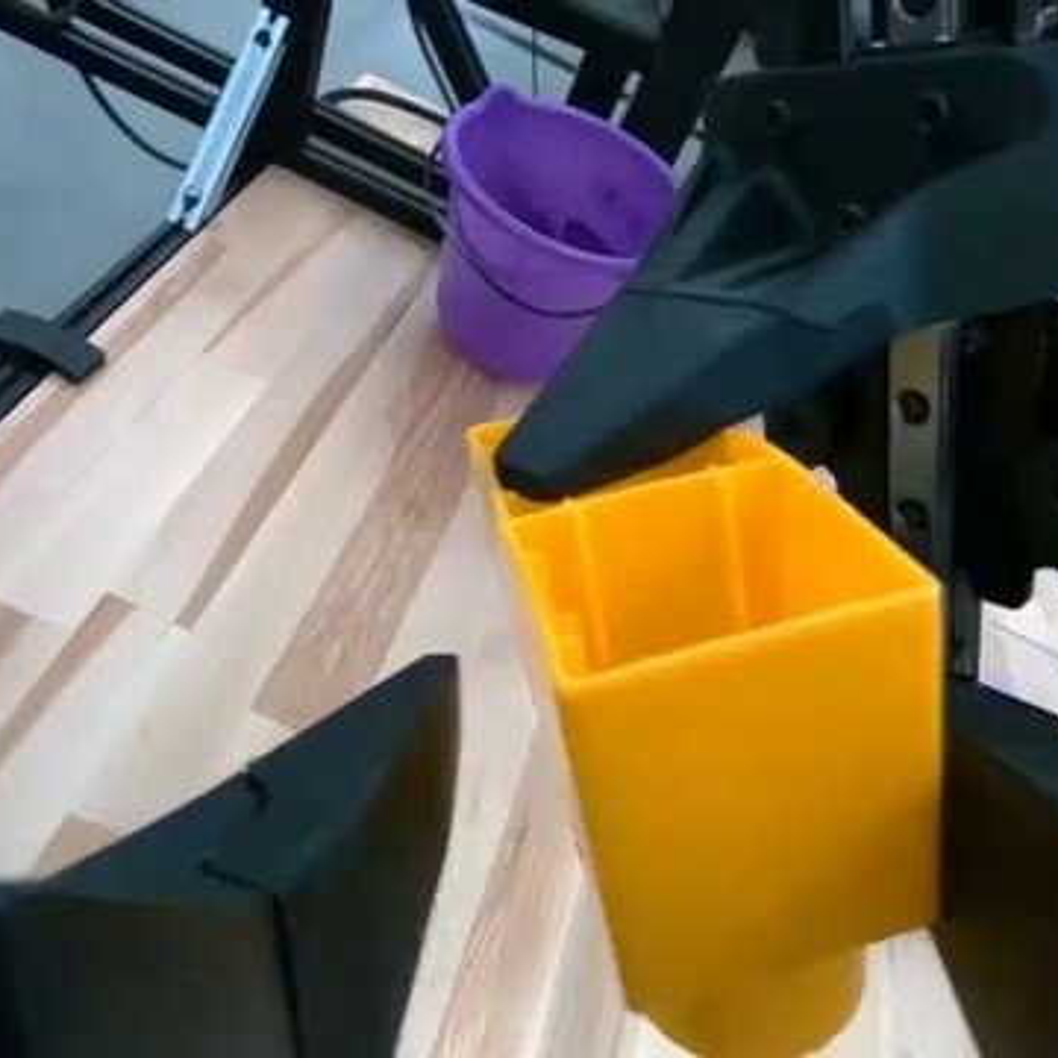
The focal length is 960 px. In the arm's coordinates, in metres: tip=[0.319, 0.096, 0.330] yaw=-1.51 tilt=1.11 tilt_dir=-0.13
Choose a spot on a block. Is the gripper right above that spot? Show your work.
Block: at (742, 706)
Where the gripper would land: (674, 698)
Error right in the image ≈ -0.007 m, after correcting for the viewing angle (in raw pixels, the point is right of the landing spot)
Error up in the image ≈ -0.017 m
Image right, in the arm's axes = (cos(yaw), sin(yaw)) = (cos(-1.51), sin(-1.51)) = (0.061, -0.998)
Image up, in the arm's axes = (-sin(yaw), cos(yaw)) = (0.998, 0.061)
Move = error right × image right + error up × image up = -0.007 × (0.061, -0.998) + (-0.017) × (0.998, 0.061) = (-0.017, 0.006) m
Goal = tip + move = (0.319, 0.096) + (-0.017, 0.006) = (0.302, 0.102) m
Distance to move = √((-0.017)² + 0.006²) = 0.018 m
Lined up (within 0.02 m)? 0.018 < 0.02, so yes
